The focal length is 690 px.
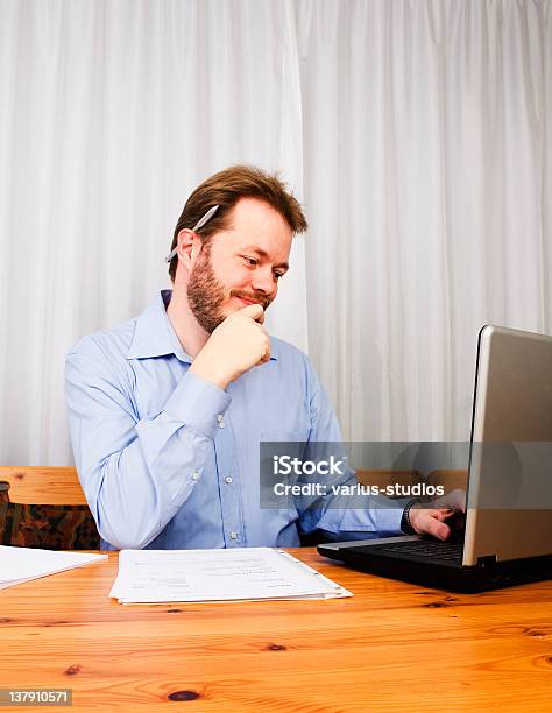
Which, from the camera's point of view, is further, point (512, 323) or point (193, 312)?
point (512, 323)

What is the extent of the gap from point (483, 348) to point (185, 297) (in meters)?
0.93

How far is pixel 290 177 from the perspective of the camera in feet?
6.52

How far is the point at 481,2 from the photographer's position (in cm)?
221

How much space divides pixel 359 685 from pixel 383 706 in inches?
1.4

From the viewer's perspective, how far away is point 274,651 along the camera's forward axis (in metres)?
0.53

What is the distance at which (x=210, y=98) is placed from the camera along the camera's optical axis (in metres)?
1.99

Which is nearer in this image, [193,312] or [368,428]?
[193,312]

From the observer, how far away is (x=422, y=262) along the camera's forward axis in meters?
2.12

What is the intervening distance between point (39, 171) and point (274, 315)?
751 mm

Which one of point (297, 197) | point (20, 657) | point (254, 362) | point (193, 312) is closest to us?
point (20, 657)

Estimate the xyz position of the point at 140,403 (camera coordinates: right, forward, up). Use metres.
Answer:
(-0.26, 1.32, -0.09)

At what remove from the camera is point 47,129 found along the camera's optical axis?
1.88 m

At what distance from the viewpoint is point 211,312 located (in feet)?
4.71

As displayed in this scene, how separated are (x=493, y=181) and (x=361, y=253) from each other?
0.53 meters

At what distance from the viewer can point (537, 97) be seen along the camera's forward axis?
226cm

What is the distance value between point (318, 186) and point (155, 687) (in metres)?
1.77

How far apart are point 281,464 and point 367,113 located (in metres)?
1.21

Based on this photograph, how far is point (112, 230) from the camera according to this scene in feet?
6.25

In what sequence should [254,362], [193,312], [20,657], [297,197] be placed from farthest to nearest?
1. [297,197]
2. [193,312]
3. [254,362]
4. [20,657]

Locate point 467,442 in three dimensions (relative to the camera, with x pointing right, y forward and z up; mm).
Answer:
(585, 2105, -261)

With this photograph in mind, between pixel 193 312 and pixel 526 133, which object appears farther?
pixel 526 133

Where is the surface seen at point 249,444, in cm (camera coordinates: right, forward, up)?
(-5, 138, -18)
